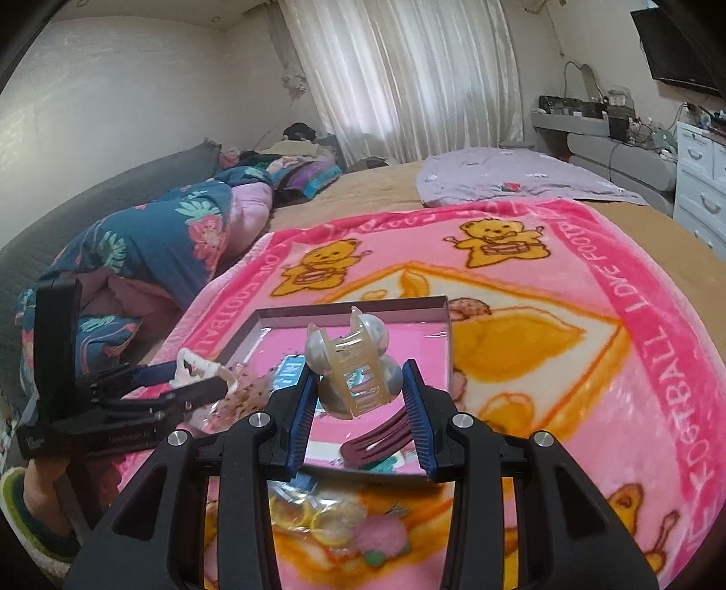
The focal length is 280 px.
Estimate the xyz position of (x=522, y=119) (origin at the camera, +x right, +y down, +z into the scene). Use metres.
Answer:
(1.619, -1.775, 1.992)

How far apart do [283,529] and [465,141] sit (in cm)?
290.4

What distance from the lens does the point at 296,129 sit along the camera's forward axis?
7.694 feet

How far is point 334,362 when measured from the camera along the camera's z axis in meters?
0.103

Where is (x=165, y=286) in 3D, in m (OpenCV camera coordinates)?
(-0.434, -0.026, 0.510)

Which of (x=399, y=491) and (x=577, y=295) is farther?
(x=577, y=295)

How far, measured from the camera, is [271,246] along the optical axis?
0.746 metres

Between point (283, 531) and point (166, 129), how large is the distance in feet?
7.883

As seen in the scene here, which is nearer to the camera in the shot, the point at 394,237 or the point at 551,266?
the point at 551,266

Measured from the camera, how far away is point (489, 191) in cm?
70.8

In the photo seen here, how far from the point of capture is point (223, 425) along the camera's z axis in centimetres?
27.0

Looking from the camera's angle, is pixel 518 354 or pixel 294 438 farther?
pixel 518 354

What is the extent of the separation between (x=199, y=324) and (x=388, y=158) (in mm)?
2348

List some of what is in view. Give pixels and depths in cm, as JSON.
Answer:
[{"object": "pink pompom", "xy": [379, 535], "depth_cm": 13.9}, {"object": "maroon hair clip", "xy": [374, 443], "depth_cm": 23.1}]

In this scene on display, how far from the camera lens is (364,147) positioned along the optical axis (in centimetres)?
247.8

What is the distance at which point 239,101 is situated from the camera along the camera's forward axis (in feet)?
7.238

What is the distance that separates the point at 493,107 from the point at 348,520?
2.981m

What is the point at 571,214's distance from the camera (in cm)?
49.8
